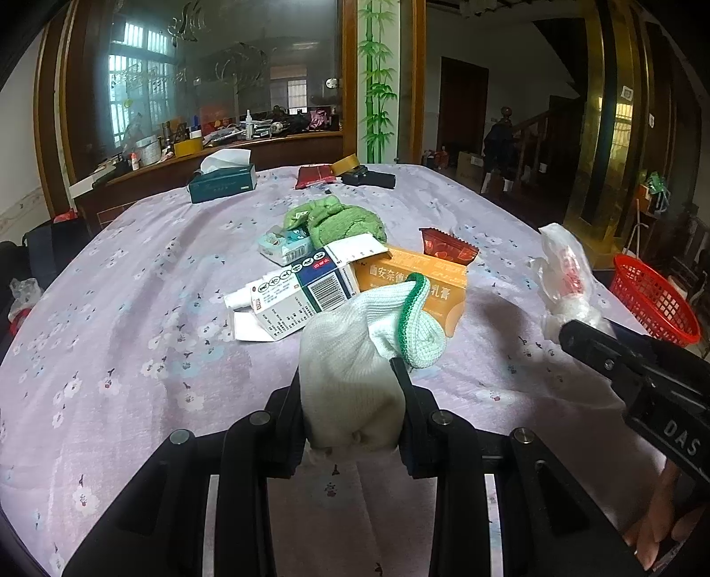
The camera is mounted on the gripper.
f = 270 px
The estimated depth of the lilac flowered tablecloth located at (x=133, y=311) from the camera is 21.1cm.
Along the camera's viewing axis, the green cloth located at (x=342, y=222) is 25.3cm out.
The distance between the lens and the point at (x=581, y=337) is 10.5cm.
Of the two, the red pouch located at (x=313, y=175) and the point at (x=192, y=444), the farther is the red pouch located at (x=313, y=175).
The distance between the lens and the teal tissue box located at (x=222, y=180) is 48.9cm.
